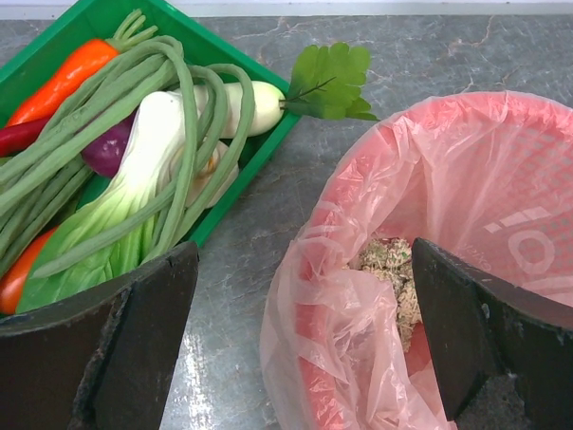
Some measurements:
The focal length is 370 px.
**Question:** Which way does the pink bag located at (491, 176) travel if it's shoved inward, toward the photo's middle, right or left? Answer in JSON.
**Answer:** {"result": "left"}

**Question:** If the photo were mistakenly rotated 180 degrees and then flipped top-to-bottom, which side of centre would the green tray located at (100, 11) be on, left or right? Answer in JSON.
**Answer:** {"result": "right"}

